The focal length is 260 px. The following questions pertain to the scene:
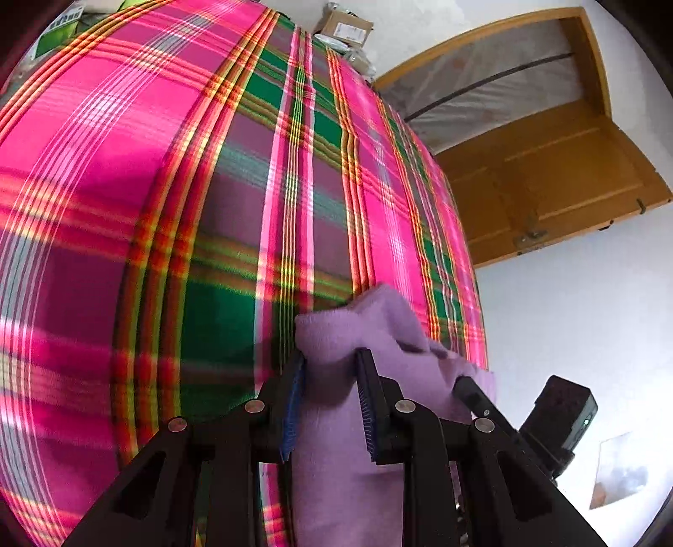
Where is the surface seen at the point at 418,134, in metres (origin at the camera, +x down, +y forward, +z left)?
(-1.122, 1.572, -0.596)

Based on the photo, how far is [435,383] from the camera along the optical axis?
0.623 feet

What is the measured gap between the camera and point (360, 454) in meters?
0.13

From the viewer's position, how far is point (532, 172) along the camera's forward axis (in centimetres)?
105.1

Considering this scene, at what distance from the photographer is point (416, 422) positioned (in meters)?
0.07

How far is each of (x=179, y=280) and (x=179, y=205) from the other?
0.126ft

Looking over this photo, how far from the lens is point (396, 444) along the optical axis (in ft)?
0.22

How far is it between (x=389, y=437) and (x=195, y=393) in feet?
0.26

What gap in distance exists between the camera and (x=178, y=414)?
0.274 ft

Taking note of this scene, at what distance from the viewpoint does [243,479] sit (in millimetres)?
48

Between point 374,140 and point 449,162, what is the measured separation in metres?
1.63

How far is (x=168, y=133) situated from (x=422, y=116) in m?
1.85

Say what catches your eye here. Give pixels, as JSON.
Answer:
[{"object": "open wooden door", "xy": [547, 177]}, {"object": "lilac fleece garment", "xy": [379, 327]}]

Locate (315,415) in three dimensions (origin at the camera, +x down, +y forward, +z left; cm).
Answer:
(6.3, 11.9, 1.0)

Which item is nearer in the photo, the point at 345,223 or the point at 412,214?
the point at 345,223

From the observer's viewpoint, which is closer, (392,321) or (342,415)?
(342,415)

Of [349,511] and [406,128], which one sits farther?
[406,128]

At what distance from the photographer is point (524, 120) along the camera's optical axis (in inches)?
45.96
